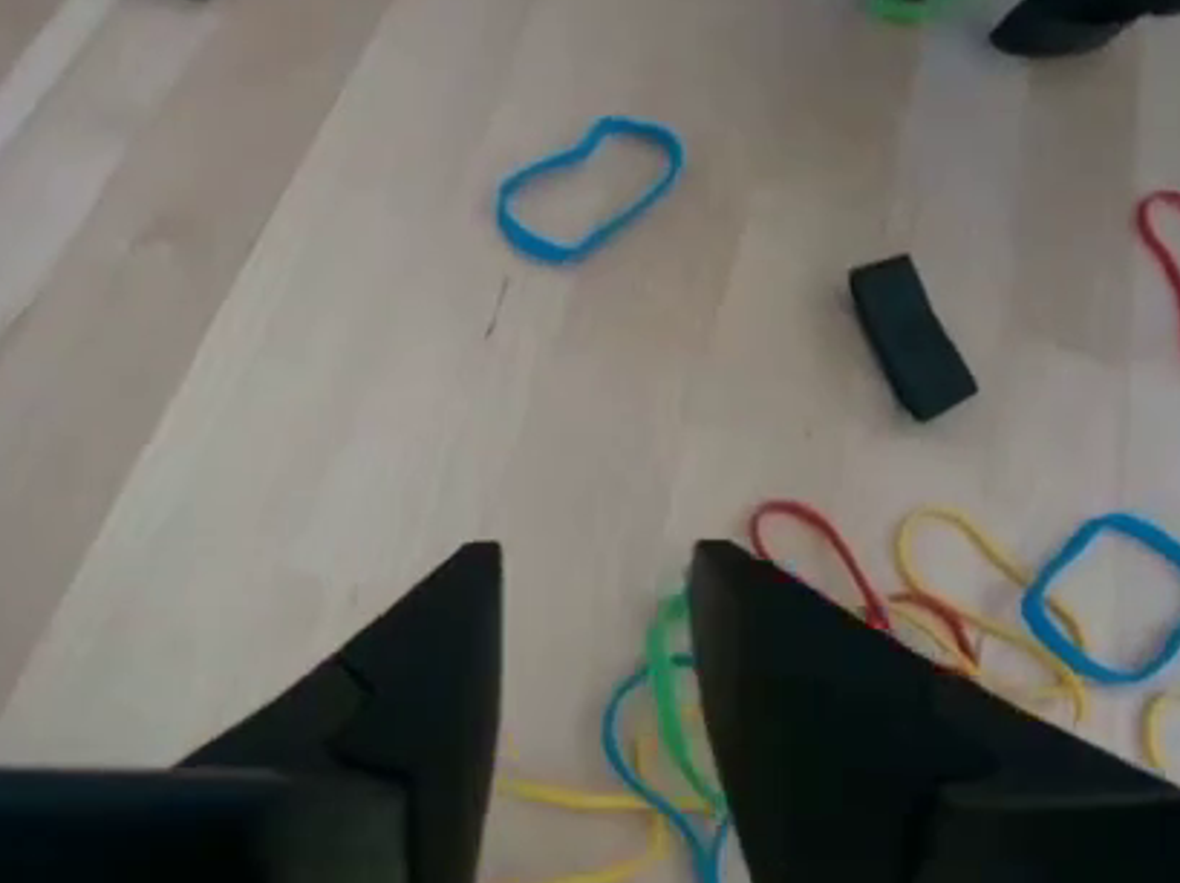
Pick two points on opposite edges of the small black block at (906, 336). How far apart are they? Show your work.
Physical size ≈ 5.1 cm
Endpoints: (868, 265), (945, 407)
Apparent size = sqrt((945 - 868)^2 + (407 - 265)^2) = 162 px
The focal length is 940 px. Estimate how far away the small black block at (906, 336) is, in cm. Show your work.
Distance from the camera = focal length * physical size / apparent size = 940 * 5.1 / 162 = 29.6 cm
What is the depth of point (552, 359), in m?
0.281
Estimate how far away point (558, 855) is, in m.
0.227
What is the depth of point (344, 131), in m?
0.301
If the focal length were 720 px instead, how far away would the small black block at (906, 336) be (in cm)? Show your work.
Distance from the camera = focal length * physical size / apparent size = 720 * 5.1 / 162 = 22.7 cm
